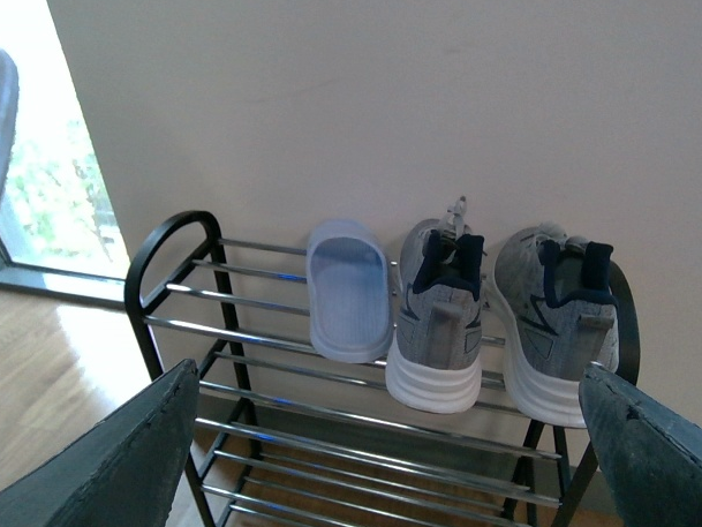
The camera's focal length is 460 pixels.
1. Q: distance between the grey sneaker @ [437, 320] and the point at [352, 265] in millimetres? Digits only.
184
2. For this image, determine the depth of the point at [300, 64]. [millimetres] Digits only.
512
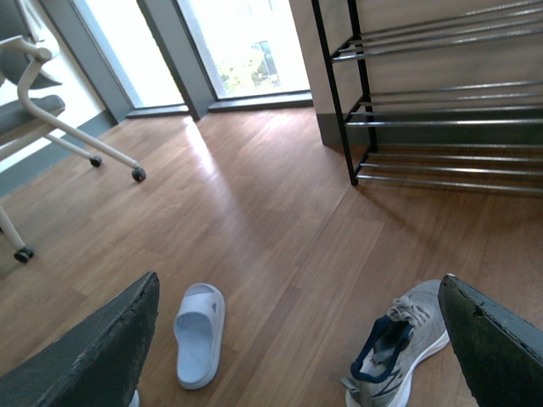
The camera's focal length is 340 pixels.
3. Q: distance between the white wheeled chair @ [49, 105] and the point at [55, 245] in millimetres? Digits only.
542
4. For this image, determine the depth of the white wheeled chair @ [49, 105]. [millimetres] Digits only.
1298
